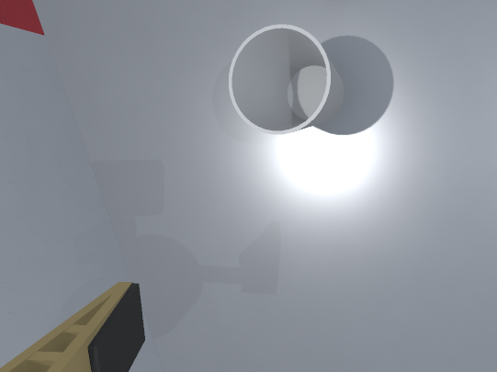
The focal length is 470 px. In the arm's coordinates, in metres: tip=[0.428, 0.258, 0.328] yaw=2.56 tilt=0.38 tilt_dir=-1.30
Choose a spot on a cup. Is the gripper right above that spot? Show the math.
Cup: pixel (284, 81)
Spot straight below the gripper: (426, 193)
Error right in the image: about -0.134 m
Error up in the image: about 0.103 m
Image right, in the arm's axes = (cos(yaw), sin(yaw)) = (cos(2.56), sin(2.56)) = (-0.836, 0.549)
Image up, in the arm's axes = (-sin(yaw), cos(yaw)) = (-0.549, -0.836)
Move = error right * image right + error up * image up = -0.134 * (-0.836, 0.549) + 0.103 * (-0.549, -0.836) = (0.055, -0.160) m
New position = tip + move = (0.428, 0.258) + (0.055, -0.160) = (0.483, 0.098) m
Length of the move = sqrt(0.055^2 + (-0.160)^2) = 0.169 m
Lined up (within 0.02 m)? 0.169 >= 0.02, so no
